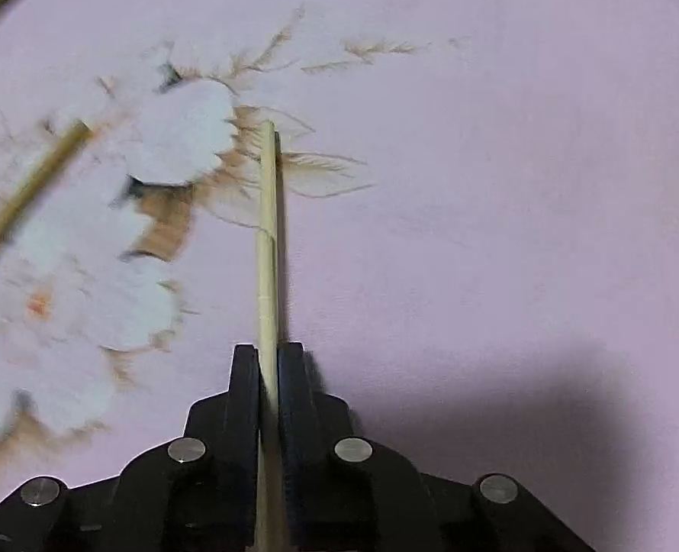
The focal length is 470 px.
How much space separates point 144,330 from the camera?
0.134 m

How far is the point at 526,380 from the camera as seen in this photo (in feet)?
0.383

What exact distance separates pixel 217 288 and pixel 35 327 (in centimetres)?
6.6

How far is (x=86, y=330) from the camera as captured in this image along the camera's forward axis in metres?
0.134

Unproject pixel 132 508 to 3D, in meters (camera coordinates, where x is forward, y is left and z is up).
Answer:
(0.062, 0.031, -0.038)

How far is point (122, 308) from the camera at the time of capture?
0.137m

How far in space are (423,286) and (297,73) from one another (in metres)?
0.097

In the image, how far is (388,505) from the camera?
0.230 feet

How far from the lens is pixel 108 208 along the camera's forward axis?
0.151 m

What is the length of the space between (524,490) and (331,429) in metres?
0.040

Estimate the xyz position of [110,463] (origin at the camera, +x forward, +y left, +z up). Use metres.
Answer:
(0.118, 0.064, -0.056)

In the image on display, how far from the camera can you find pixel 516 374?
0.118 m

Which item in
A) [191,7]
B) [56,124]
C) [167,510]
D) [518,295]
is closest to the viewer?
[167,510]

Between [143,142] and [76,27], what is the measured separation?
0.402 ft

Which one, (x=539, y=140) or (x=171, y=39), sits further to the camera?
(x=171, y=39)

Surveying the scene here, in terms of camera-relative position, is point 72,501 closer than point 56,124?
Yes

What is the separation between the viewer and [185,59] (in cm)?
17.9
